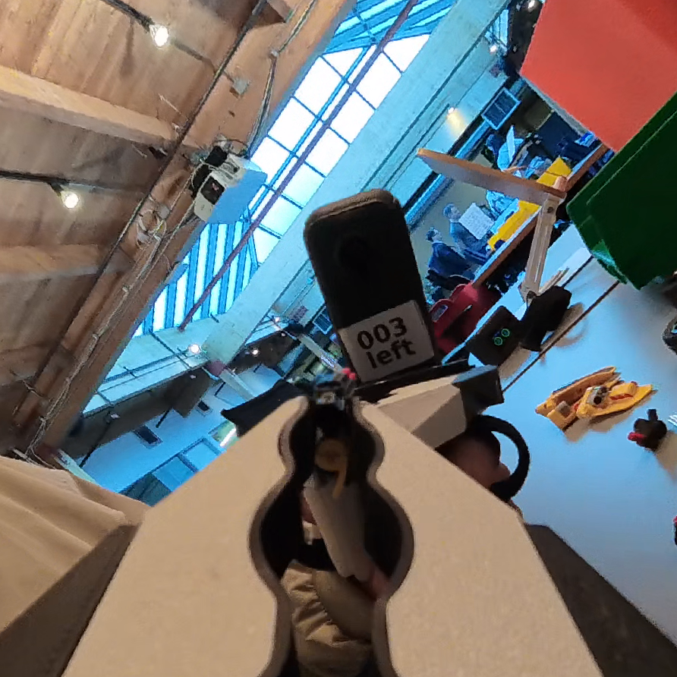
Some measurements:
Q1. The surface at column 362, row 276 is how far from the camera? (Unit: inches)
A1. 11.3 in

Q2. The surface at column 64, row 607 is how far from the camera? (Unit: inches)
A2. 3.0 in

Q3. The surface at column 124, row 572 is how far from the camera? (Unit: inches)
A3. 3.2 in

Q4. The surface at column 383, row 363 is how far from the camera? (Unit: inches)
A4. 11.8 in

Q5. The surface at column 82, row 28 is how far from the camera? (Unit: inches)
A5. 160.7 in

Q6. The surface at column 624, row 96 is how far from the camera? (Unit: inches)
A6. 32.9 in

